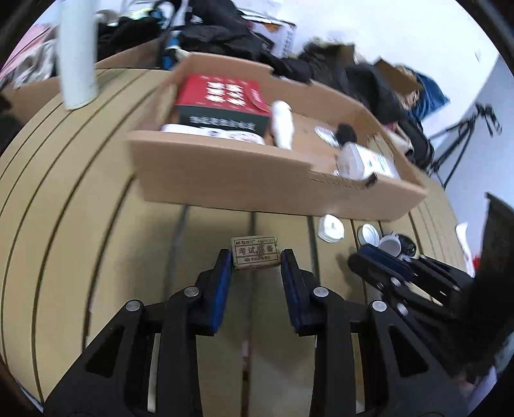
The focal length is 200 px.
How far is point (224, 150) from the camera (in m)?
0.11
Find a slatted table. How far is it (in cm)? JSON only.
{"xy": [96, 225], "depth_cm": 12.2}
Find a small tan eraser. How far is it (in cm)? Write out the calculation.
Position in the image: (255, 249)
Edges: (254, 235), (257, 268)
Size in the image = √((257 − 254)² + (268 − 235)²) = 33 px
Physical size ≈ 2.1 cm
Distance from the camera = focal length × physical size / size in the image = 200 × 2.1 / 33 = 12.7 cm
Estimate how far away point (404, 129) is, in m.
0.52
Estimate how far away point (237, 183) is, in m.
0.14
